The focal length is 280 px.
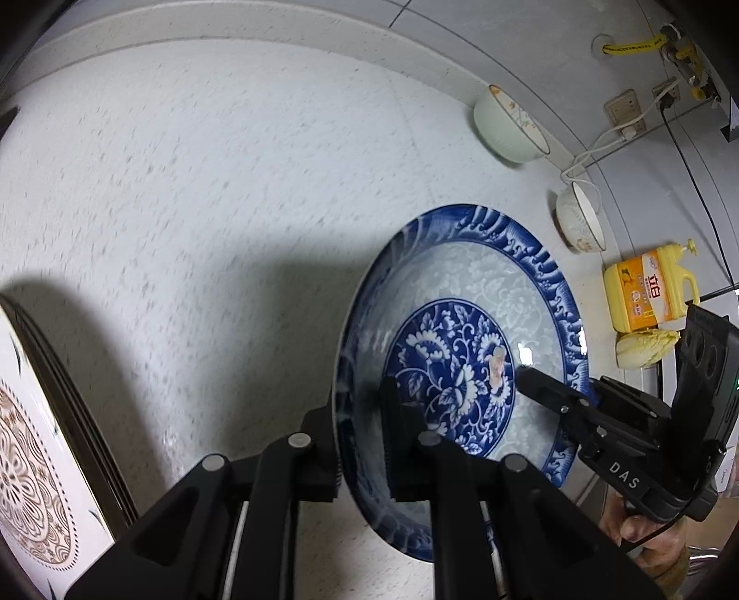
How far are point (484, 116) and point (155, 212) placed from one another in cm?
33.0

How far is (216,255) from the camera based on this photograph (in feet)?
0.42

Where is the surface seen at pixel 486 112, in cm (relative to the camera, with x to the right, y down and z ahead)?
(13.8, -22.4, 24.3)

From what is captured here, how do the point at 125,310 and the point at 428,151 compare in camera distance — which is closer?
the point at 125,310

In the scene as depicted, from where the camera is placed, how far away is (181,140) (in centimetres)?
12.6

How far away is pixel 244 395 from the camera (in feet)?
0.39

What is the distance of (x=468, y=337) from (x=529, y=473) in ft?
0.31

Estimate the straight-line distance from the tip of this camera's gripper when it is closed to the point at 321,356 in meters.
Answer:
0.03

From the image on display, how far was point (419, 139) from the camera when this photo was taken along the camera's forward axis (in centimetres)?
22.4

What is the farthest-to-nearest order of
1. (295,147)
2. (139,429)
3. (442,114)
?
(442,114), (295,147), (139,429)

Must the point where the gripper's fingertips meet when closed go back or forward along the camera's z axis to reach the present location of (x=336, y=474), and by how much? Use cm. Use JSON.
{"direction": "back", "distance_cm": 6.2}

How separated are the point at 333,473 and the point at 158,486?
0.319 feet

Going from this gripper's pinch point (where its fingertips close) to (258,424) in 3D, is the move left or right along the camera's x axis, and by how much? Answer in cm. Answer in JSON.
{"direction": "left", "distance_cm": 4.9}

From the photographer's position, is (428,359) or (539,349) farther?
(539,349)

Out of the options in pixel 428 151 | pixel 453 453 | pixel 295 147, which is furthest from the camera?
pixel 428 151

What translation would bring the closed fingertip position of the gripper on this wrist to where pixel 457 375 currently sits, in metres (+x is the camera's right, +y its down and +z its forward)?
(0.049, -0.001, 0.010)

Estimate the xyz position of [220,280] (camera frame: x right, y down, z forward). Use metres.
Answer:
(-0.070, -0.014, 0.126)

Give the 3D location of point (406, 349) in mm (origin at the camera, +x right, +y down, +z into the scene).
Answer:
(19, 18, 129)

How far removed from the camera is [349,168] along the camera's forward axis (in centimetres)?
17.8

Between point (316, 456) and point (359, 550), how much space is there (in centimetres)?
11.1

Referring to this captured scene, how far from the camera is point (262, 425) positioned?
0.12 metres

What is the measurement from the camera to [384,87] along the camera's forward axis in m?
0.23

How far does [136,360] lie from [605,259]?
0.75 m

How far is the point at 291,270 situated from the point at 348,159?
0.10 metres

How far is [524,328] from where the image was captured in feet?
0.52

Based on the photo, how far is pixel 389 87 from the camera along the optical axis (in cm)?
23.1

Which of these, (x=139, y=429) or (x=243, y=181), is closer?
(x=139, y=429)
